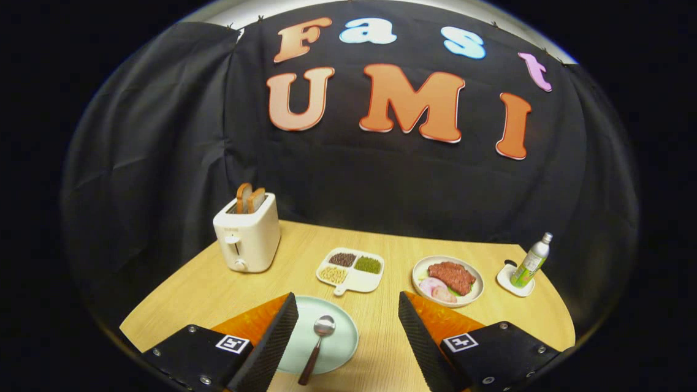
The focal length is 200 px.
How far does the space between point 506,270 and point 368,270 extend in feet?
1.515

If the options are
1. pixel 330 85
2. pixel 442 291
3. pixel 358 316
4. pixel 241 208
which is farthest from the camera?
pixel 330 85

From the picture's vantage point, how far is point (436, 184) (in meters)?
0.685

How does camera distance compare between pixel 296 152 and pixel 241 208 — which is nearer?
pixel 241 208

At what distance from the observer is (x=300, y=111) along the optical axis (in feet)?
2.298

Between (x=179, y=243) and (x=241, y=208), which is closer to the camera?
(x=241, y=208)

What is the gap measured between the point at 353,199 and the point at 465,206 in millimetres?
444

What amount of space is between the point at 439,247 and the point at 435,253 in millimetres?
59

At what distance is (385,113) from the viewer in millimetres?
638

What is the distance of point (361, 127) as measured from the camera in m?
0.675

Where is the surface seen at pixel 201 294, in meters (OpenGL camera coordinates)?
(-0.364, -0.265, -0.331)

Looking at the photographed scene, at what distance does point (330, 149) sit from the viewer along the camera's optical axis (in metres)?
0.733

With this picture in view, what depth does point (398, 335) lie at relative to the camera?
11.23 inches

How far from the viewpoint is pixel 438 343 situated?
0.202ft

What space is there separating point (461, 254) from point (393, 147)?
49.0 centimetres

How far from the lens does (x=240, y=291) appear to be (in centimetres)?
37.9

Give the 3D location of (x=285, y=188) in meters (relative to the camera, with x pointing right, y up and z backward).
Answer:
(-0.269, 0.041, -0.838)
